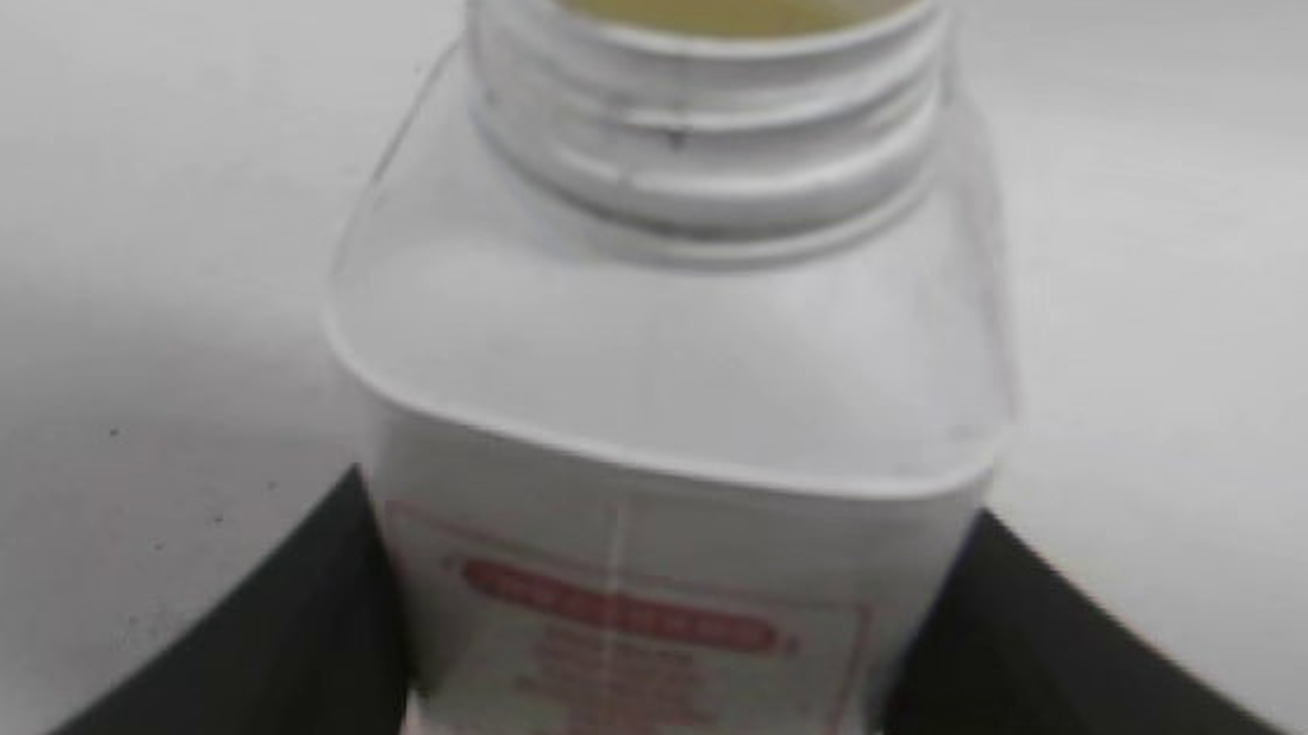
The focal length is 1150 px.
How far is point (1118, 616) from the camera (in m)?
0.17
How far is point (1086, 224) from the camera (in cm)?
23.5
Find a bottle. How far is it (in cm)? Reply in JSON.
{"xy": [703, 595], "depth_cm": 8.3}
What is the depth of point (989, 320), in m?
0.21
